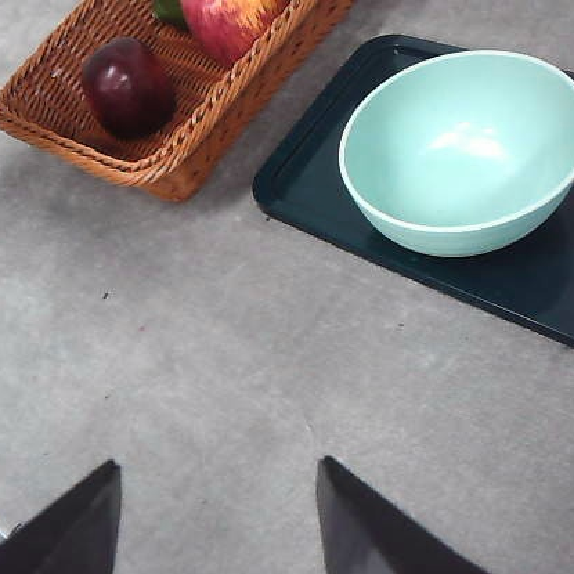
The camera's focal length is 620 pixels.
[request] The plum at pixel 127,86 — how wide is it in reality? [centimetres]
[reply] Roughly 6.0 centimetres
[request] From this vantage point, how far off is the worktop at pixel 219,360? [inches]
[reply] Roughly 14.7 inches
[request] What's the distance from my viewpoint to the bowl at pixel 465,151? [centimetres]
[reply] Roughly 37.1 centimetres
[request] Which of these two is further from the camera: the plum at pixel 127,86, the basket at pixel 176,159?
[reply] The plum
